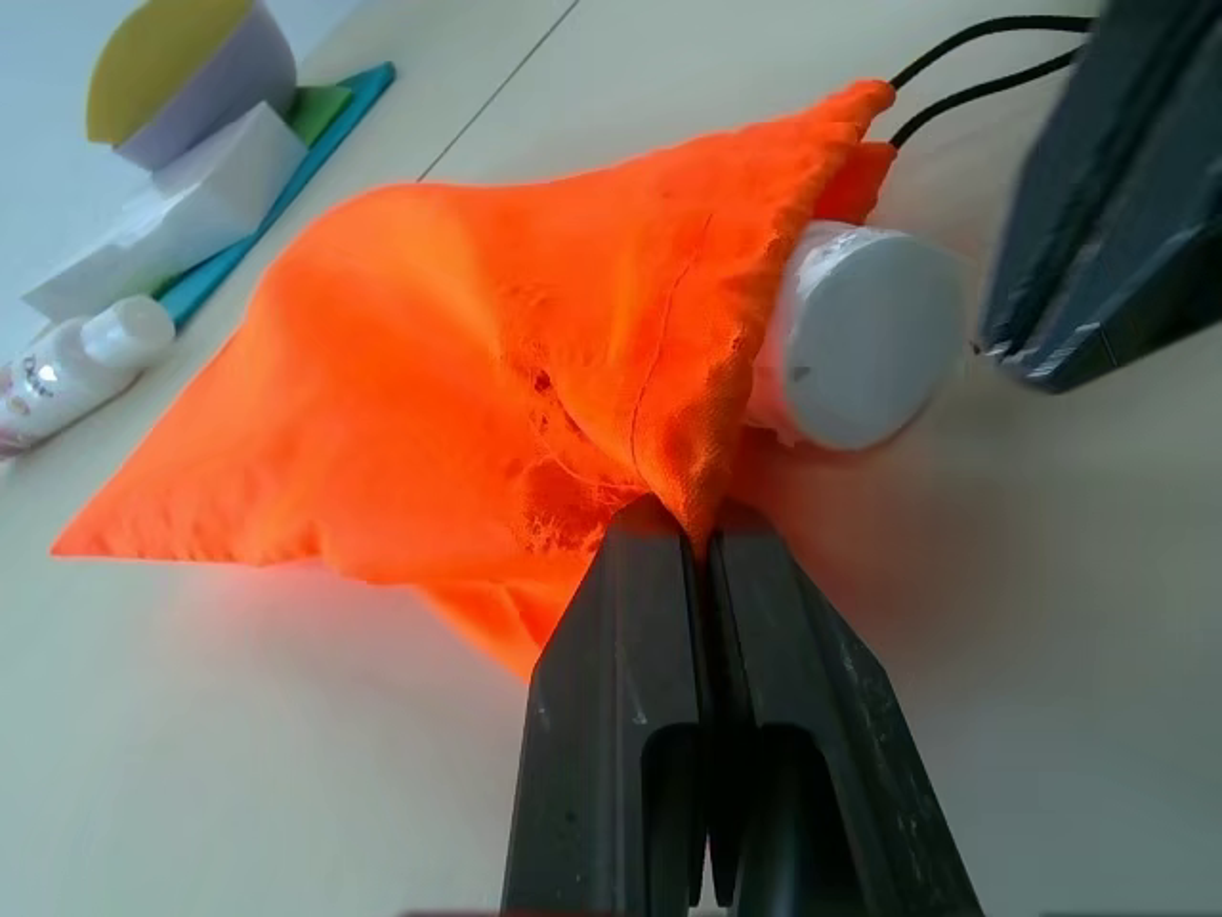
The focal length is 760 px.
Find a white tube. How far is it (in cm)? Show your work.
Position in the image: (865, 341)
Edge pixels: (854, 450), (884, 230)
Apparent size = √((884 − 854)² + (450 − 230)²) = 222 px
Real size ≈ 3.2 cm
Distance from the camera = focal length × real size / apparent size = 760 × 3.2 / 222 = 11.0 cm
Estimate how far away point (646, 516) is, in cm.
8.5
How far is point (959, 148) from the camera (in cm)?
14.7
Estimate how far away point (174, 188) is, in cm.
41.9
